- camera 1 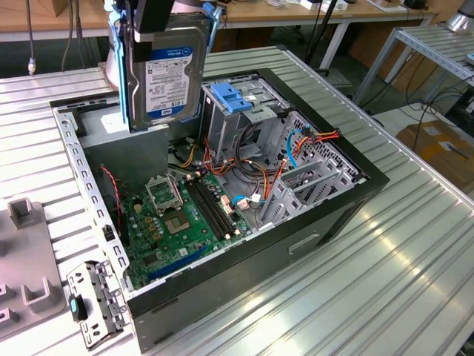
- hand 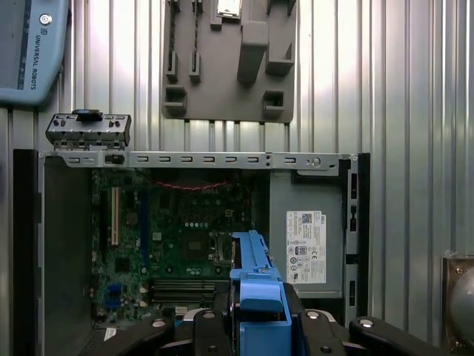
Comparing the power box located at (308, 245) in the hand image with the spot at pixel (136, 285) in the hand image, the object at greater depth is the spot at pixel (136, 285) in the hand image.
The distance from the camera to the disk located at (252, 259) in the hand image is 17.7 centimeters.
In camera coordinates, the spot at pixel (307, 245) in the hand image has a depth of 31.2 centimeters.
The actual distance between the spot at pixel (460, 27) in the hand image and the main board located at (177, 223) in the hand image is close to 56.1 centimeters.
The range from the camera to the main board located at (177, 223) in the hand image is 44.8 centimeters.
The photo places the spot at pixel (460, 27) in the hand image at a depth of 48.1 centimeters.
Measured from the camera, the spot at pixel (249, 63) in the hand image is 38.6 centimeters away.
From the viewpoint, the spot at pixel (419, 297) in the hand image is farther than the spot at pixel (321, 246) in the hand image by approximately 16.7 centimeters.
